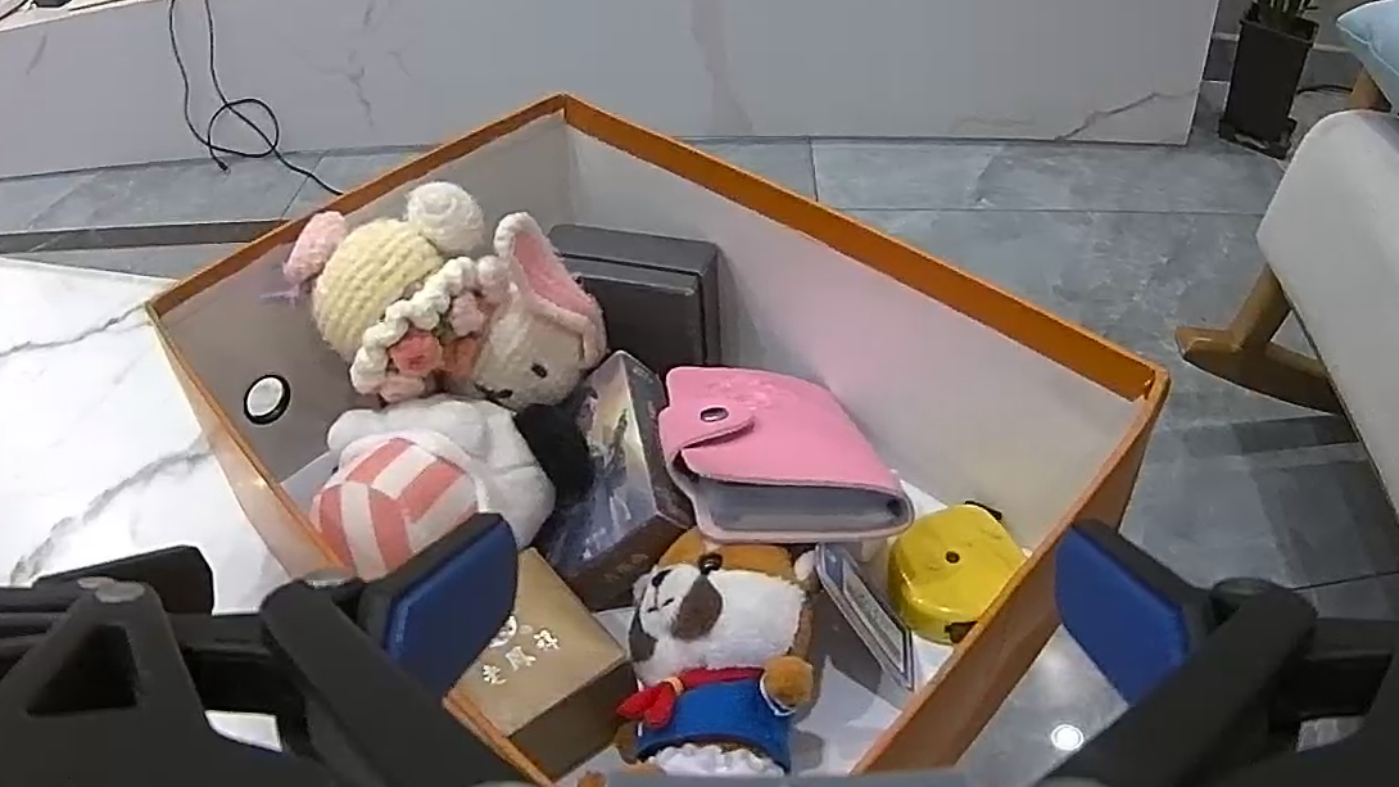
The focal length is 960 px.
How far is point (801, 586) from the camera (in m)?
0.294
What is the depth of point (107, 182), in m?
1.368
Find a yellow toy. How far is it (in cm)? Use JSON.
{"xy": [951, 561], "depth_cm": 34.0}
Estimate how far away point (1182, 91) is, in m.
1.430
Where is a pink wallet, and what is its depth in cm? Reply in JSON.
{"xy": [766, 457], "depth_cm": 31.7}
